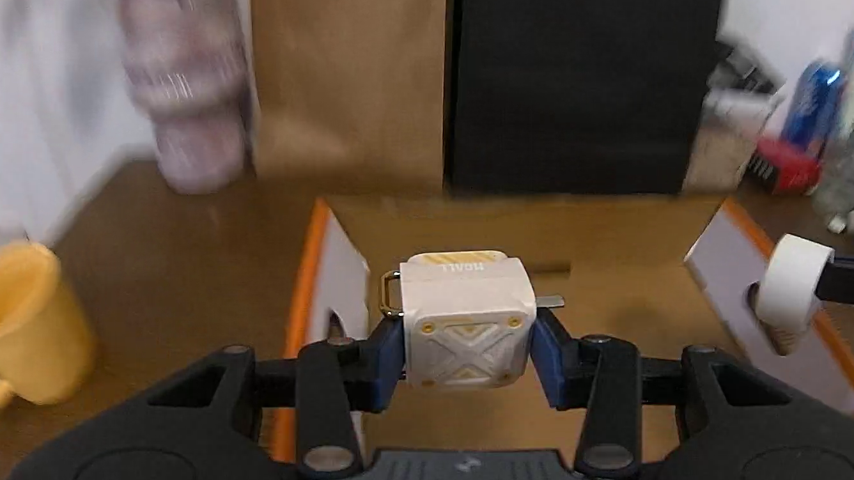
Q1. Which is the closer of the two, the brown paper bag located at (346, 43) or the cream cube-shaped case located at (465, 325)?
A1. cream cube-shaped case

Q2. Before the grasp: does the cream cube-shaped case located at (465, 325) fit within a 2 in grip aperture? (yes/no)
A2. yes

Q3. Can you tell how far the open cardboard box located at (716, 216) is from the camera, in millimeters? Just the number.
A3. 374

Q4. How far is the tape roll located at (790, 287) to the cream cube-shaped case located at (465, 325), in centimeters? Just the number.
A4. 14.5

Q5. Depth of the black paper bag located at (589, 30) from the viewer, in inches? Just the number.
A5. 15.9

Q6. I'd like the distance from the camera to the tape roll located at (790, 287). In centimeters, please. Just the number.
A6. 17.2

